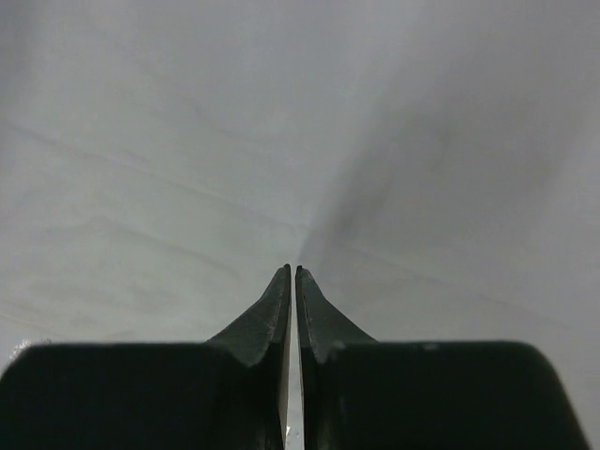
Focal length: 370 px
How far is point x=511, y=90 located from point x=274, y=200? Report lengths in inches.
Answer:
4.3in.
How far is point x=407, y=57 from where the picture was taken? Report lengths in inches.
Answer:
5.8in.
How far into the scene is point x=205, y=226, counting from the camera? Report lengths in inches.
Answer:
6.7in.
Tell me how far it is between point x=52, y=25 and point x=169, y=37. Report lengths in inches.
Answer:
2.0in.
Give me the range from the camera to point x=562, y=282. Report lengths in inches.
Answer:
6.5in.
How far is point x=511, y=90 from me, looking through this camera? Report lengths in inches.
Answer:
5.9in.
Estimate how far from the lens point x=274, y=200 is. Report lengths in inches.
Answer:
6.5in.
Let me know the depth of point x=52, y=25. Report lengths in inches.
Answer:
6.1in.
